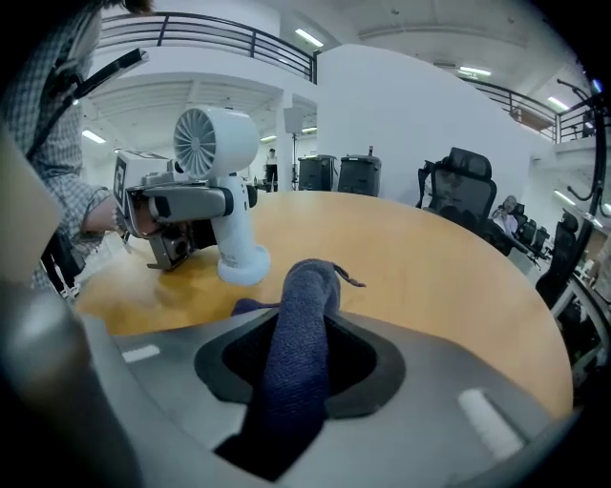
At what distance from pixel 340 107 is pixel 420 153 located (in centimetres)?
153.2

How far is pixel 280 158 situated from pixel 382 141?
1665 millimetres

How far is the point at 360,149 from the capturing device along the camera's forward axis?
6.775 ft

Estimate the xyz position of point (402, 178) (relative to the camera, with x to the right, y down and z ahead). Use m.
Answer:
(1.490, -0.932, 1.850)

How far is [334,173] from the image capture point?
2.232 metres

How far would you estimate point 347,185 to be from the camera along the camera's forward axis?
1905 millimetres

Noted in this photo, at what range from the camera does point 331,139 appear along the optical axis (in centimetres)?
228.7

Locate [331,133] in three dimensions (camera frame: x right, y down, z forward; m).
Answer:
(0.496, -1.921, 2.243)

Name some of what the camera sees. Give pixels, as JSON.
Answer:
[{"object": "rolled cloth", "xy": [301, 333]}, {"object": "fan", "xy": [215, 143]}]

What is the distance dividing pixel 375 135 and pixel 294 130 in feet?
4.135

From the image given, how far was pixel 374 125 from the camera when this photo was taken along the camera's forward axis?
175.8 centimetres

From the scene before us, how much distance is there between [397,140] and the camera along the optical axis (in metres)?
1.662

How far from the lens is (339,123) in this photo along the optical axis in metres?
2.070

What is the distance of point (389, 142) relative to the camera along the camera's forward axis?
1741mm
